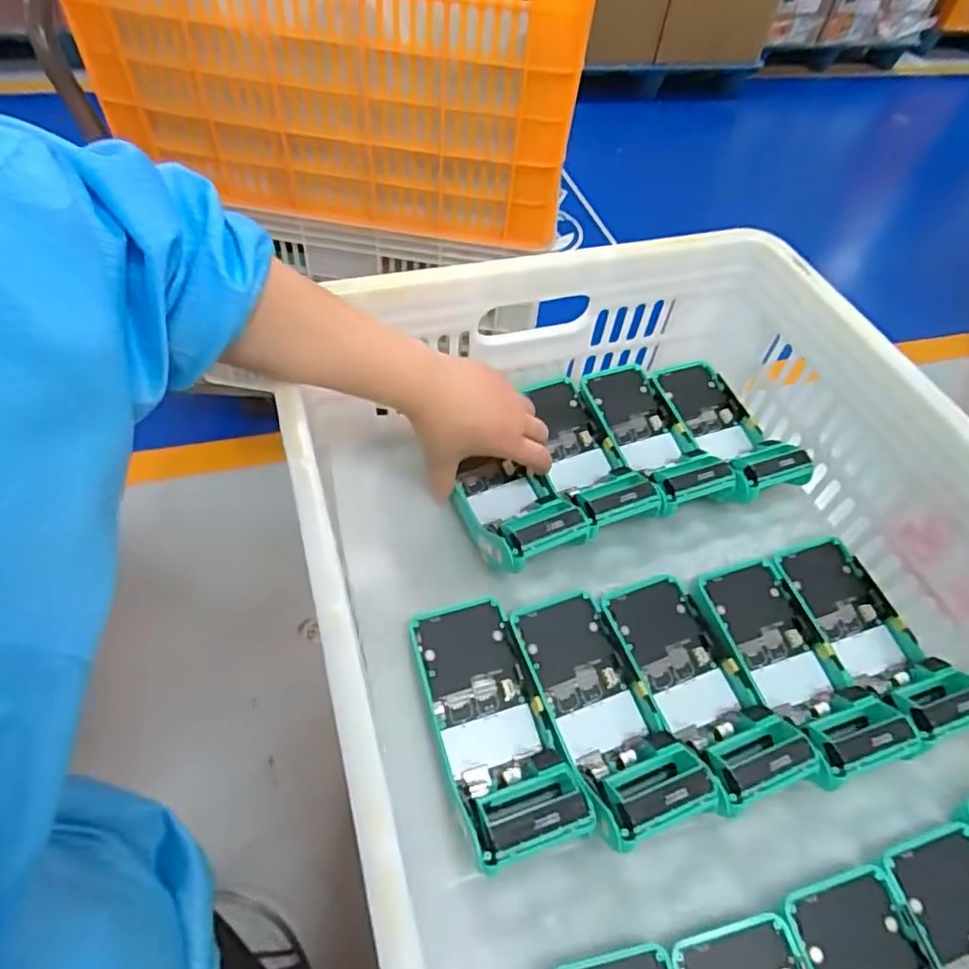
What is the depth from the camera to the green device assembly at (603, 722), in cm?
42.8
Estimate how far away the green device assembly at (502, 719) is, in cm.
41.9
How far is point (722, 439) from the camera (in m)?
0.58
